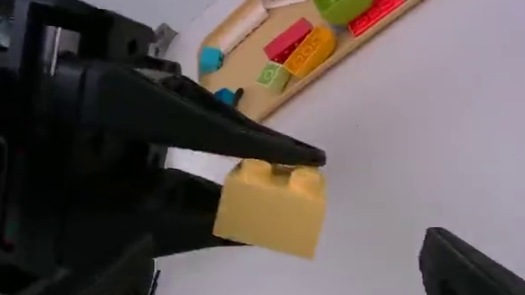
Does the TCP fall short of the red brick after 20 centimetres along its heading?
A) No
B) Yes
Answer: B) Yes
What distance lies between the light green block and the tips of the gripper?
A) 69.5 centimetres
B) 33.8 centimetres
C) 48.5 centimetres
D) 99.5 centimetres
Answer: B) 33.8 centimetres
In this picture, the red brick is left of the gripper or right?
A) left
B) right
Answer: B) right
